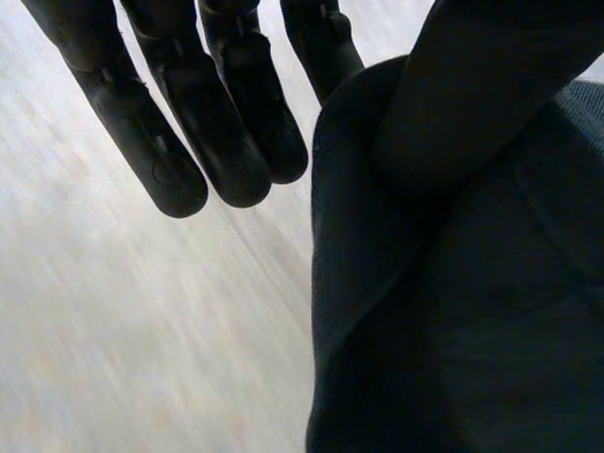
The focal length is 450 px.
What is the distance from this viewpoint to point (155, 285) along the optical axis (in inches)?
21.86

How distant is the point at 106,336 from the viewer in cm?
53.6

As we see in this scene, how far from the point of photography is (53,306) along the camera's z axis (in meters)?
0.531

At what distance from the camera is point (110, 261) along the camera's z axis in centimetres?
54.9

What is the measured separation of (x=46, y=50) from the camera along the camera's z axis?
1.850 feet

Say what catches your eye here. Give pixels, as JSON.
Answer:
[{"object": "garment", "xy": [476, 323]}]

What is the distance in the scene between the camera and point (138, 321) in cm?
54.6

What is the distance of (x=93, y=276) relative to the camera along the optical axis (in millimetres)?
548

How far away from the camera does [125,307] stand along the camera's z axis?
546 millimetres
